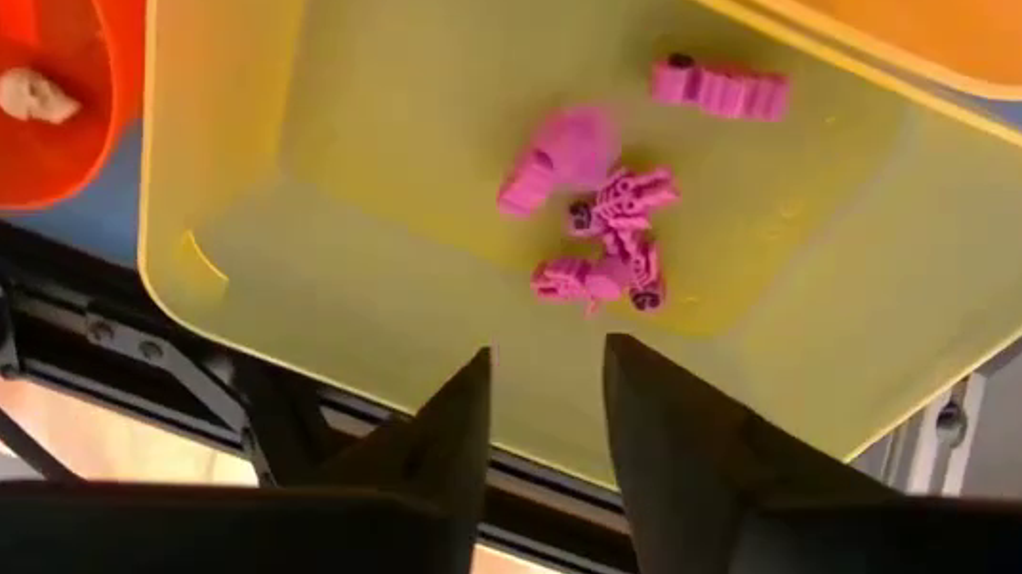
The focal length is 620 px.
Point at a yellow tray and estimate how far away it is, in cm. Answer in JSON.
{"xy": [374, 39], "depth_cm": 17.9}
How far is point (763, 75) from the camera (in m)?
0.15
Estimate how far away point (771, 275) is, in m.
0.20
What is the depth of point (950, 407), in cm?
21.0
